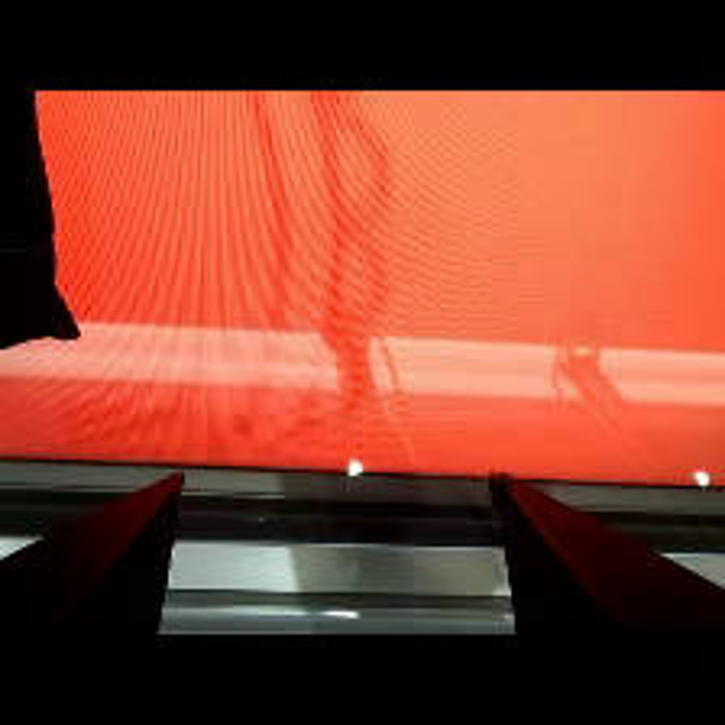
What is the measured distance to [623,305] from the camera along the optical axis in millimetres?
272

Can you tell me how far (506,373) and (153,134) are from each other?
147mm

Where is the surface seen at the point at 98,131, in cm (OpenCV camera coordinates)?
(-7.8, -8.0, 25.4)

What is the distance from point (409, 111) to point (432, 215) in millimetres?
34

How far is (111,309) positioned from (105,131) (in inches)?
2.39

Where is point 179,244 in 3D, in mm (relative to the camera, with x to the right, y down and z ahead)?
(-54, -45, 267)

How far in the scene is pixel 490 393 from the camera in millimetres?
285

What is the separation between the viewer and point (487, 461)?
295 mm

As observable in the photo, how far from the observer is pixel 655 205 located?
259 mm

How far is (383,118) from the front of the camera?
0.25 m

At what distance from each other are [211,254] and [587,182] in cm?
12.8

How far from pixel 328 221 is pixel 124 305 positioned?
7.8cm

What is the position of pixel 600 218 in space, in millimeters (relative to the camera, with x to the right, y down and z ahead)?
(88, -53, 261)

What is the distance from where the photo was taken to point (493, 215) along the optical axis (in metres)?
0.26

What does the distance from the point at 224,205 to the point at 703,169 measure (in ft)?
0.52

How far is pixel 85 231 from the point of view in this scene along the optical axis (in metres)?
0.27

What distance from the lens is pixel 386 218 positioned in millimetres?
262

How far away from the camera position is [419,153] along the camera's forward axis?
255 mm
